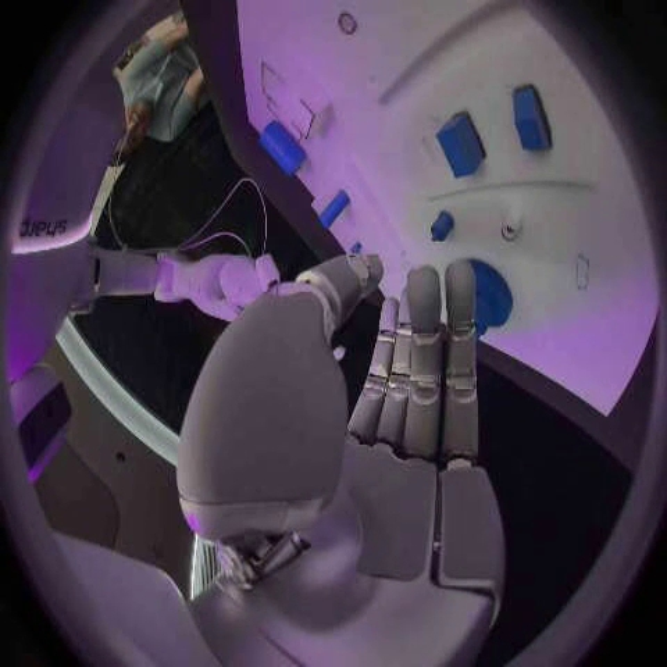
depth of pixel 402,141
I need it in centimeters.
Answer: ~9.8 centimeters
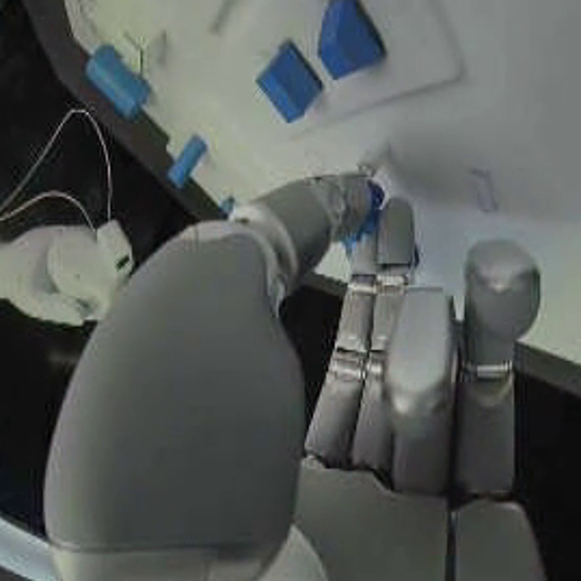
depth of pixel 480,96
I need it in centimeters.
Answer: ~8.0 centimeters
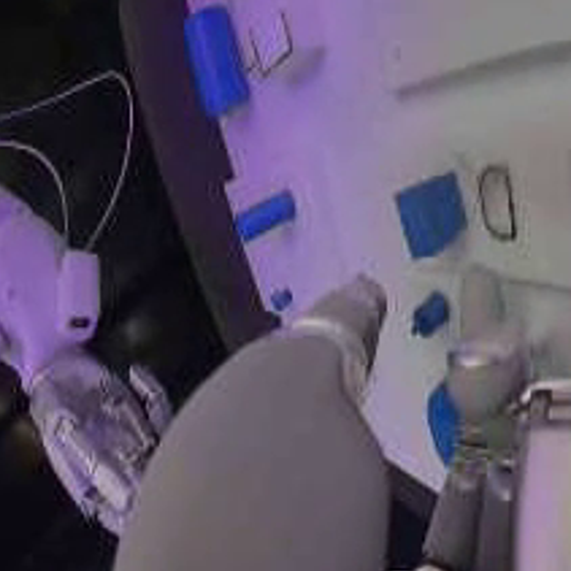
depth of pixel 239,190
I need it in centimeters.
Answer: ~32.3 centimeters
